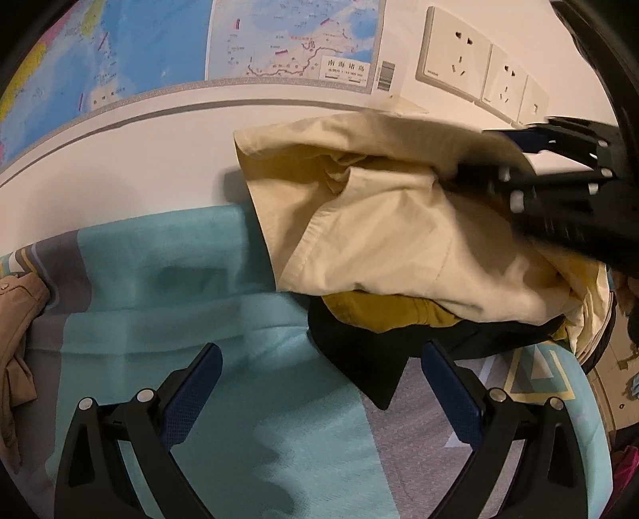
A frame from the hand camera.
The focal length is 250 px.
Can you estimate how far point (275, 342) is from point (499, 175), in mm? Approximately 187mm.
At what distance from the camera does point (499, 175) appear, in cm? I'd say 10.5cm.
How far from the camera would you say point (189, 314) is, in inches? I'd say 6.9in.
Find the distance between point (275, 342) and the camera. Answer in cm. Roughly 17.2cm.
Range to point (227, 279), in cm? Depth: 21.4cm.
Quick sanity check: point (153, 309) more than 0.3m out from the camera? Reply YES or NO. NO.
